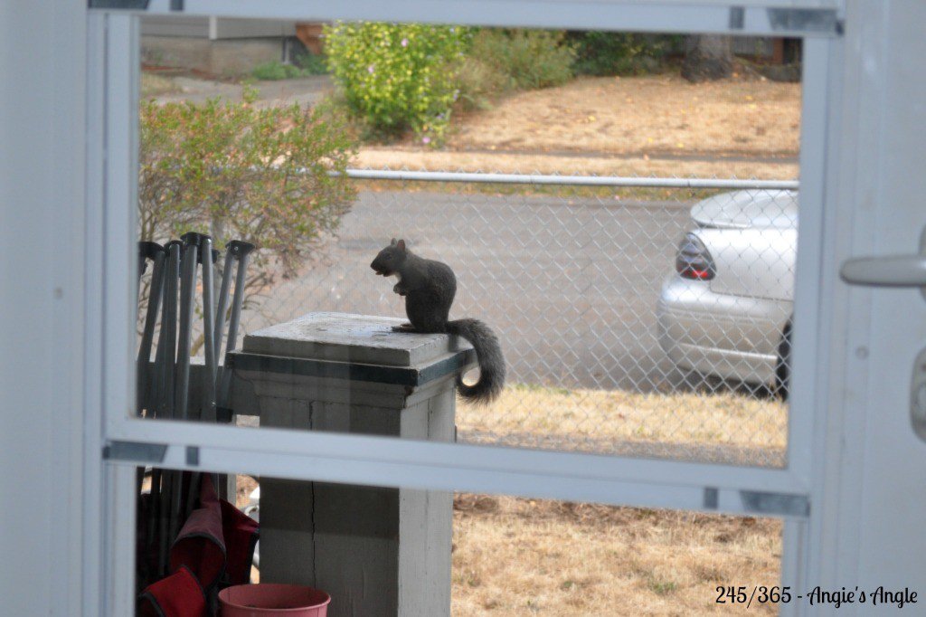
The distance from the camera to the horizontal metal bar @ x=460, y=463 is 1.36 meters.
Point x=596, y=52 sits 1.36 meters from the camera.
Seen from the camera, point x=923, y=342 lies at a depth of 1.26 meters.
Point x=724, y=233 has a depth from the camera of 1.43 meters.
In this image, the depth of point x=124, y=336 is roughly 1.40 meters.
